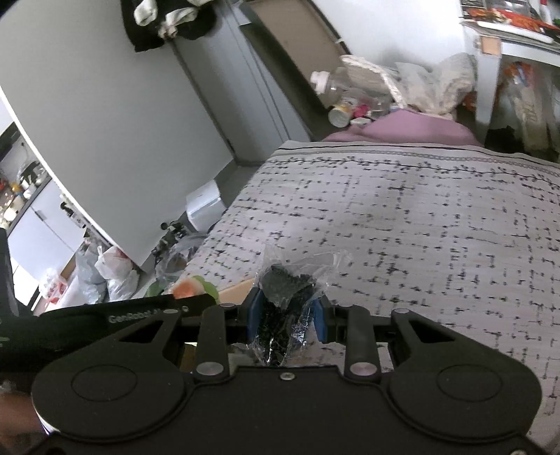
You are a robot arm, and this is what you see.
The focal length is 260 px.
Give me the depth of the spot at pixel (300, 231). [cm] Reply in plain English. The camera is 44.2 cm from the spot at pixel (300, 231).
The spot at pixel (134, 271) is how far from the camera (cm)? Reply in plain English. Estimated at 125.3 cm.
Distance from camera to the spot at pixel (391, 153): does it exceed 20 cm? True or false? True
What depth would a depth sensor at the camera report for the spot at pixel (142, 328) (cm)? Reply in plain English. The depth is 7.3 cm.
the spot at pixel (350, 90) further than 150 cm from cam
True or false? False
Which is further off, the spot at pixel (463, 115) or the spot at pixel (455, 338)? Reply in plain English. The spot at pixel (463, 115) is farther.
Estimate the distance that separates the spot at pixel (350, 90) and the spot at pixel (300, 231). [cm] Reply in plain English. Around 49.4 cm.
